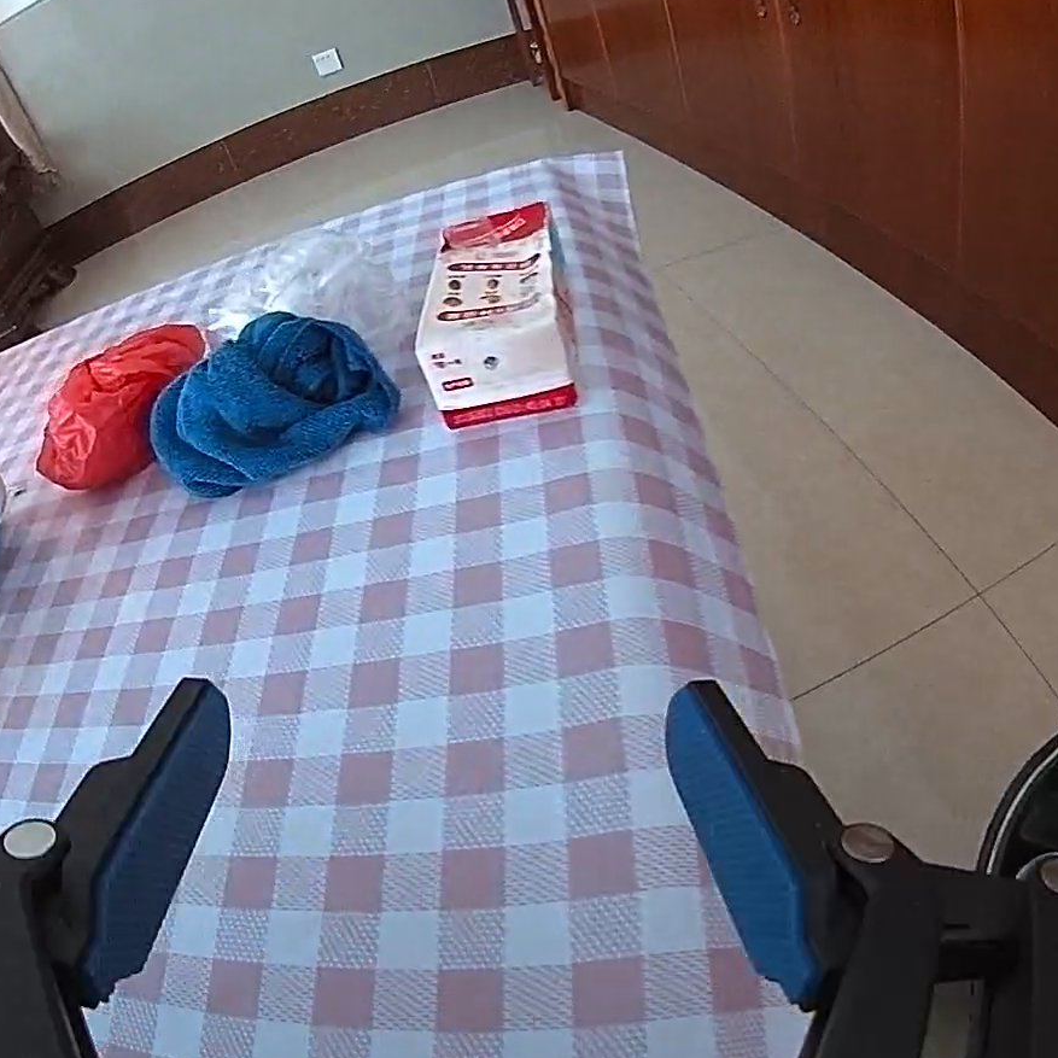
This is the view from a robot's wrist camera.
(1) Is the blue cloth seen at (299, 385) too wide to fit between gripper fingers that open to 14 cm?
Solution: no
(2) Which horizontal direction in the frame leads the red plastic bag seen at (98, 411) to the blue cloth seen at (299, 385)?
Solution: right
